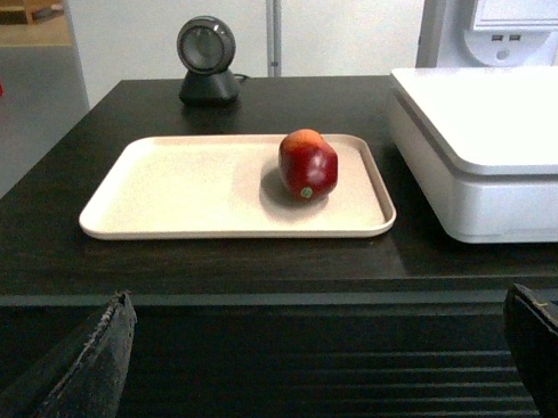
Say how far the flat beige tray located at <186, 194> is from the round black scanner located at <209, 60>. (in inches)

12.3

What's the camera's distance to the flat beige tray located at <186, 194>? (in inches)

19.4

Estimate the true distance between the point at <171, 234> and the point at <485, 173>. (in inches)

10.6

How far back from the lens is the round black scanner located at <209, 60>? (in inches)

28.2

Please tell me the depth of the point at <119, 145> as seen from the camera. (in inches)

24.0

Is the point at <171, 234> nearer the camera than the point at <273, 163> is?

yep

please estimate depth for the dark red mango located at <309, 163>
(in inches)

17.5

